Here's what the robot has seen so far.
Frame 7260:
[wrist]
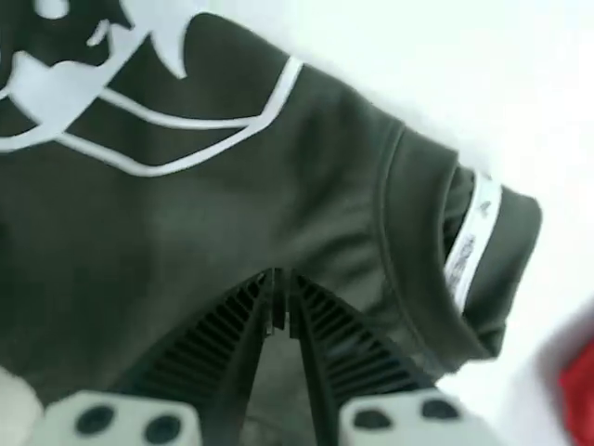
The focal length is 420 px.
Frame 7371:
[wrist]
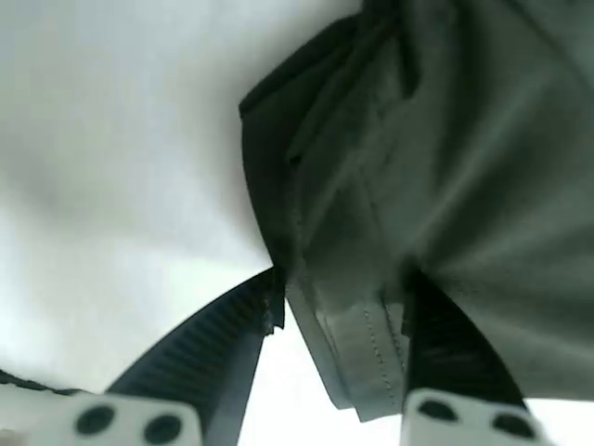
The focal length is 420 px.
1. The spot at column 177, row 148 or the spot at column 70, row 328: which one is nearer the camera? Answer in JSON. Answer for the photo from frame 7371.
{"value": "spot at column 177, row 148"}
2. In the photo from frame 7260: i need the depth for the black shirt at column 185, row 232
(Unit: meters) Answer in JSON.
{"value_m": 0.161}
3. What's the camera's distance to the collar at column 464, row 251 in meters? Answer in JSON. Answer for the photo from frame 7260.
{"value_m": 0.159}
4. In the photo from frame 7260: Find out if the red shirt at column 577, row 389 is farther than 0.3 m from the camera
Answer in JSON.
{"value": false}
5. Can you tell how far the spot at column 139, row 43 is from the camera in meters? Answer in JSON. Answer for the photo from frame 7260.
{"value_m": 0.150}
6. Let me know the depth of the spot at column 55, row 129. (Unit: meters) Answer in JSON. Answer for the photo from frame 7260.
{"value_m": 0.153}
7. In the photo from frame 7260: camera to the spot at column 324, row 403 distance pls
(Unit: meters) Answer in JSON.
{"value_m": 0.083}
